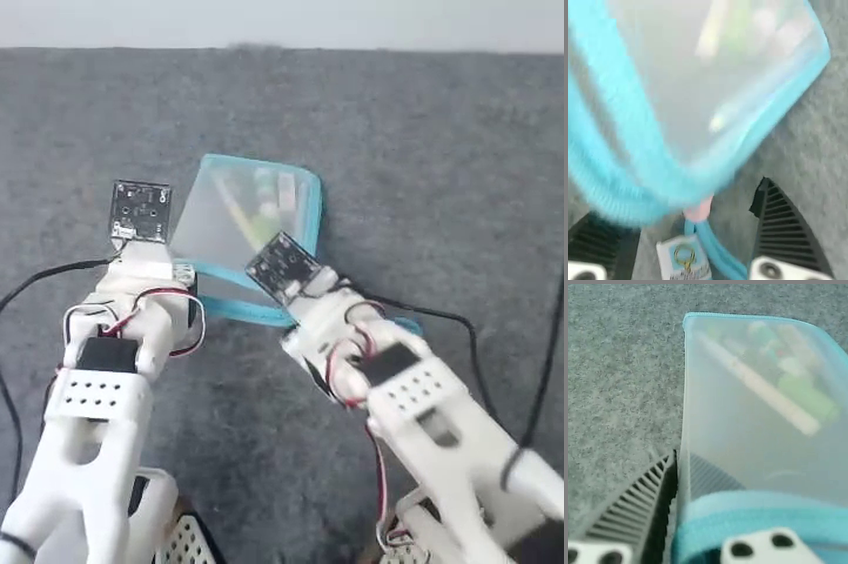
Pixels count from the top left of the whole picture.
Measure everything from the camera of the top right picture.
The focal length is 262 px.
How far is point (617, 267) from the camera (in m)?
0.081
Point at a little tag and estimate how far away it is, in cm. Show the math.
Location: (684, 256)
Edges: (659, 264), (705, 255)
Size in pixels = √((705 − 659)² + (264 − 255)²) = 47 px
True size ≈ 2.9 cm
Depth = focal length × true size / size in pixels = 262 × 2.9 / 47 = 16.2 cm
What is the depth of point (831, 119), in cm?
20.9
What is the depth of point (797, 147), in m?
0.195
